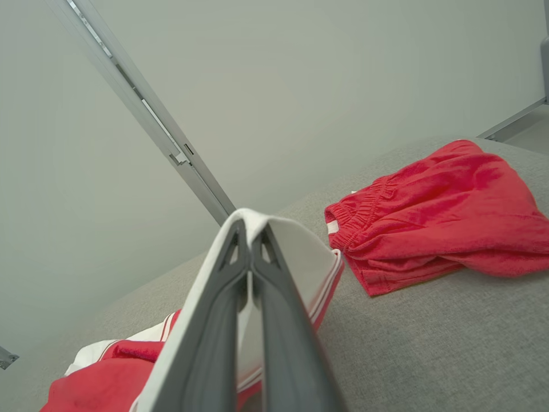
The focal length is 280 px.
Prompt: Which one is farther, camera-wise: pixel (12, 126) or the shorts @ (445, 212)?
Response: pixel (12, 126)

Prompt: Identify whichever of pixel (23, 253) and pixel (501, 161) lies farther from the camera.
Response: pixel (23, 253)

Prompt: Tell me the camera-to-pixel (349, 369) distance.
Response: 220 millimeters

